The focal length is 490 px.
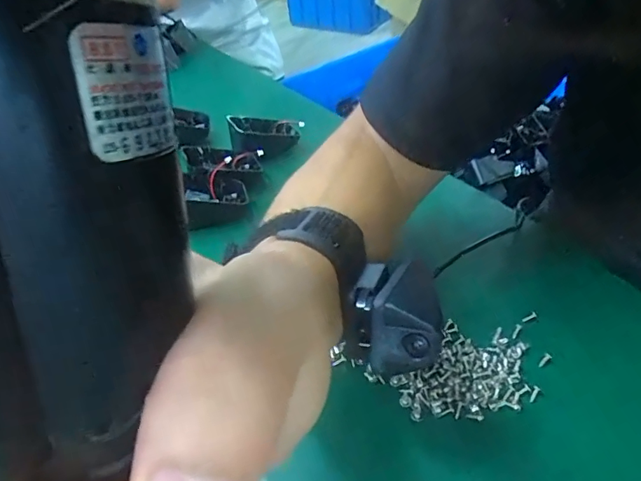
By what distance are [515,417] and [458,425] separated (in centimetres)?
3.1

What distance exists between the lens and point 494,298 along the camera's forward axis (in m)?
0.331

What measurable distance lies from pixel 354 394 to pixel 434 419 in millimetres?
44

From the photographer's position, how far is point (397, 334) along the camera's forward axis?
0.197m

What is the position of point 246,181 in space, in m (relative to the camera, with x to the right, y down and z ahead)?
(-0.068, -0.054, 0.447)

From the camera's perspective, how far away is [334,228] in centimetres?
21.8

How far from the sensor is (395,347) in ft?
0.650

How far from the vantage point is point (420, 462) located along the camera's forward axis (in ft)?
0.823

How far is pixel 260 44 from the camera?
1025 mm

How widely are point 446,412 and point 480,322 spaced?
0.236ft

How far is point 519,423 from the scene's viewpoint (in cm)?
26.2

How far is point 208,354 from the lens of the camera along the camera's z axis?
0.243ft

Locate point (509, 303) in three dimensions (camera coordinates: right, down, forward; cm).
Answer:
(12.5, 4.2, 32.6)

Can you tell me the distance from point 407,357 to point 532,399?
116 mm

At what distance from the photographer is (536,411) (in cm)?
26.6

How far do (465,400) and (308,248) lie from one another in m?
0.133

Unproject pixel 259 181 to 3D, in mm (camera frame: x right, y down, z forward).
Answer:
(-58, -55, 458)
